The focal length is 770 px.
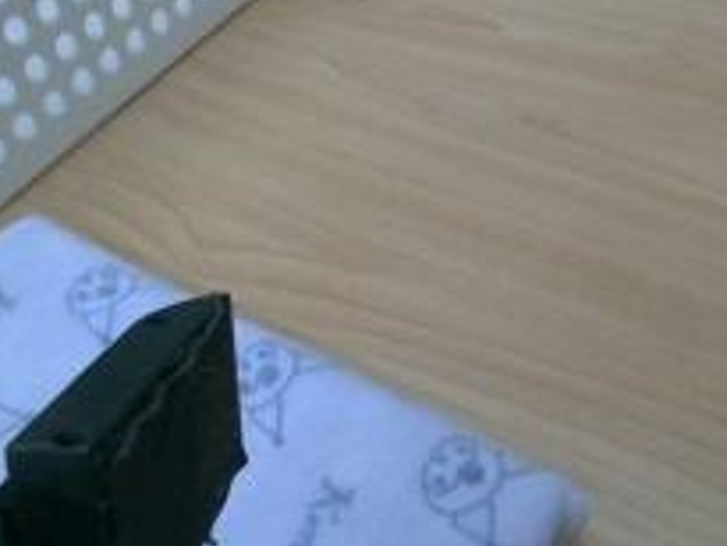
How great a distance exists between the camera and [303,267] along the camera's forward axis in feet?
0.841

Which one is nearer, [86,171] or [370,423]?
[370,423]

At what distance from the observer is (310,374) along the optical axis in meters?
0.195

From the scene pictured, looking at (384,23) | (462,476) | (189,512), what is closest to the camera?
(189,512)

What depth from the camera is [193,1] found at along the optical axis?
0.342 meters

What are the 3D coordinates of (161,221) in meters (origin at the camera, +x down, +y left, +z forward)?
(-0.018, 0.071, 0.283)

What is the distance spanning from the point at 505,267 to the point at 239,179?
10.8 centimetres

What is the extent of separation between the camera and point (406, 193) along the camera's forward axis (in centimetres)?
27.2

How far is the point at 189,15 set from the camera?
344mm

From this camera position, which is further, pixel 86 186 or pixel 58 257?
pixel 86 186

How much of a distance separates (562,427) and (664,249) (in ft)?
0.238

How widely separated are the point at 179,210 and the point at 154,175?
0.025 meters

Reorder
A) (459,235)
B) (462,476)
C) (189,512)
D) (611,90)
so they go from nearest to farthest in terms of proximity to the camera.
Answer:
(189,512) < (462,476) < (459,235) < (611,90)

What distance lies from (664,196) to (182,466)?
212mm

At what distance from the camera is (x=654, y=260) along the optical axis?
233 millimetres

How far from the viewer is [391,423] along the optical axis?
0.181m

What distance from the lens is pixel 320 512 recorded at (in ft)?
0.562

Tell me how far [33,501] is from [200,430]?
0.86 inches

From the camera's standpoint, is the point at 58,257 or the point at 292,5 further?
the point at 292,5

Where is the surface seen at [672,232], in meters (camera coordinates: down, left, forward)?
(-0.013, -0.100, 0.240)

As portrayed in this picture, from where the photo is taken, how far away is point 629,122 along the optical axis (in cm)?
27.8

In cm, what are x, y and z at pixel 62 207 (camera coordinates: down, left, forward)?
(-2.4, 11.0, 29.7)

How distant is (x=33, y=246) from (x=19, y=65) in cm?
8.2
